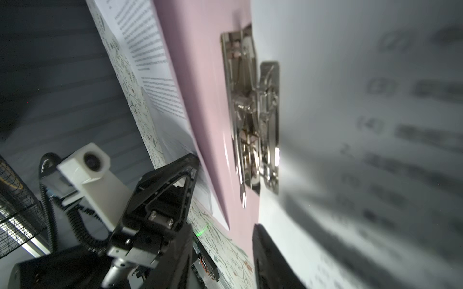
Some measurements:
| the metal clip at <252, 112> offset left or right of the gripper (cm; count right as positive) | 1.7 |
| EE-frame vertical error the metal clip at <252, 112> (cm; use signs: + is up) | 6.1 |
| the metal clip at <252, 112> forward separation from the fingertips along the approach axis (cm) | 2.2 |
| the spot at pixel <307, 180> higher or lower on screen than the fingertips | higher |
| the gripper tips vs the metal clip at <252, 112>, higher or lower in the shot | lower |
